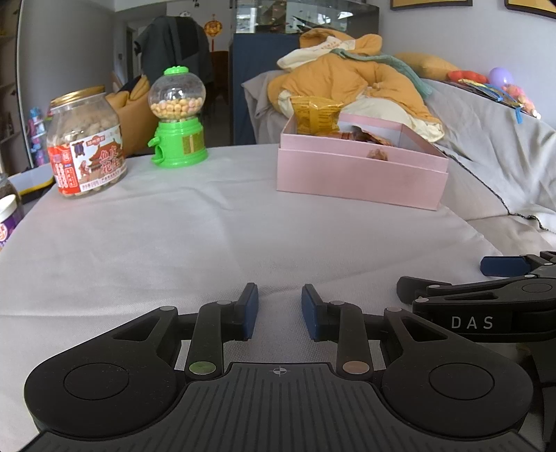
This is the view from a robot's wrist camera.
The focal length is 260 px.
Give the depth of the point at (386,65) relative to the camera.
1: 180 centimetres
2: 92 centimetres
3: 351 centimetres
2
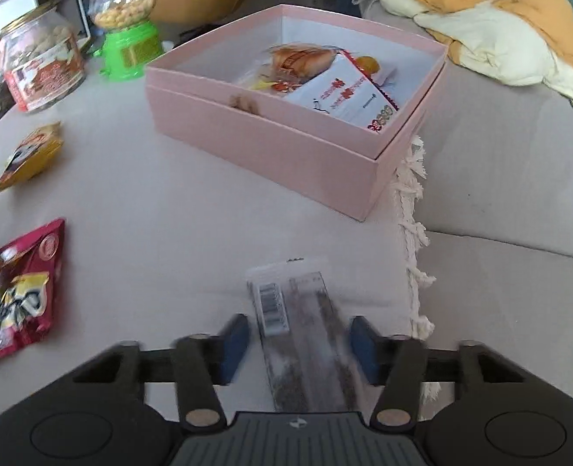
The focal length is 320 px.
Give the depth of the point at (531,233) relative to the camera.
1: 90 centimetres
2: 31 centimetres
3: 53 centimetres
2
